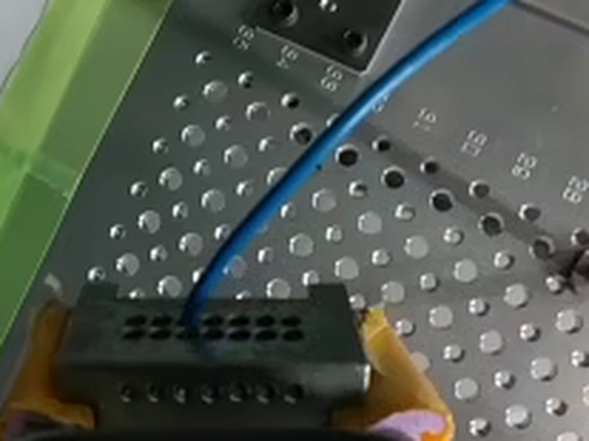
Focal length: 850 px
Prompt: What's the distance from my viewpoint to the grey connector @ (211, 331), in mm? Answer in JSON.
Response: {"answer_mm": 122}

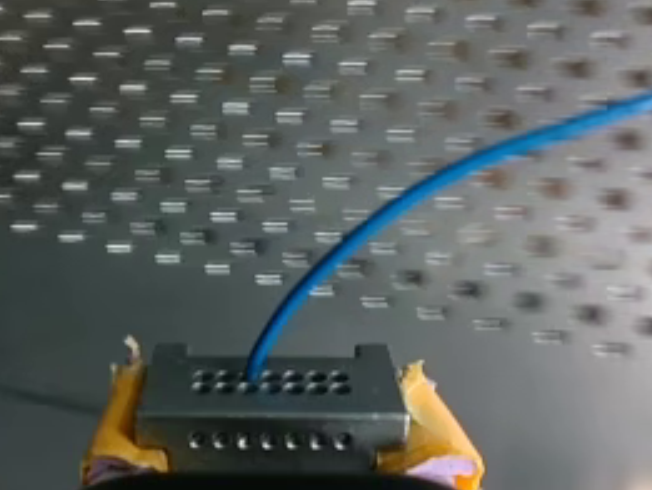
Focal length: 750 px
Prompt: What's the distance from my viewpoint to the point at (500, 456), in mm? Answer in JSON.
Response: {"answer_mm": 276}

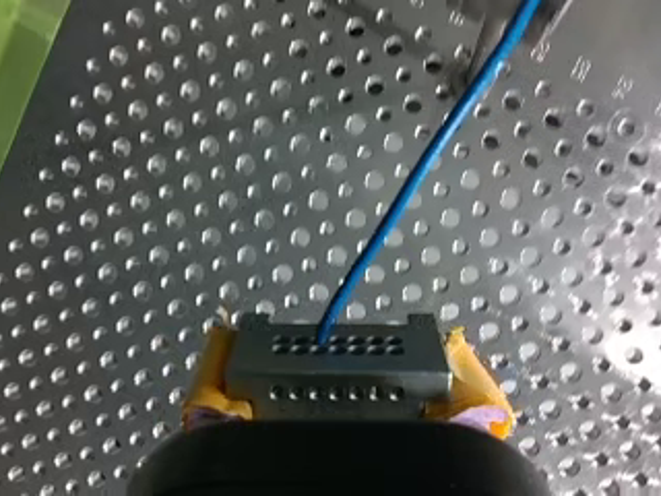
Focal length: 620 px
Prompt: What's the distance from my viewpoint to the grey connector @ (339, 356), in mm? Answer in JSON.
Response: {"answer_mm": 121}

